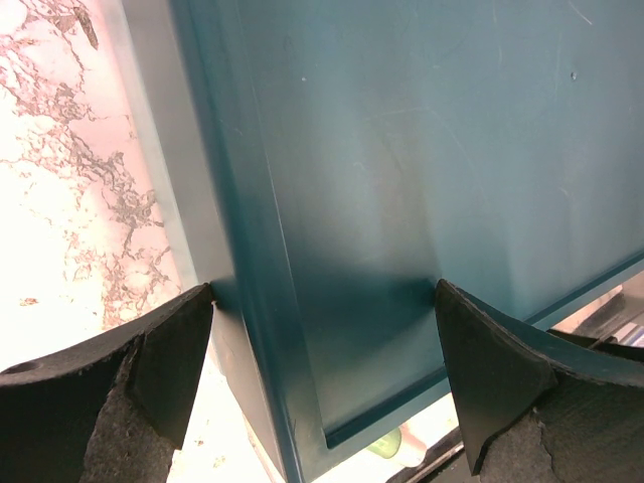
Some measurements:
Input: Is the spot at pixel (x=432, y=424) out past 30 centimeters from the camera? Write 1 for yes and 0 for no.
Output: 1
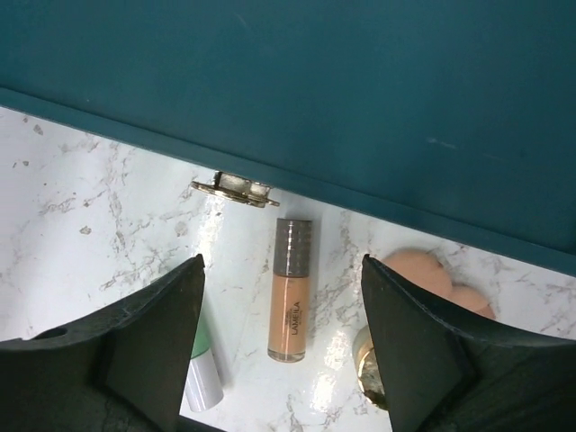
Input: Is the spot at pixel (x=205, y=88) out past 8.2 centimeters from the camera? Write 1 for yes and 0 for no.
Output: 1
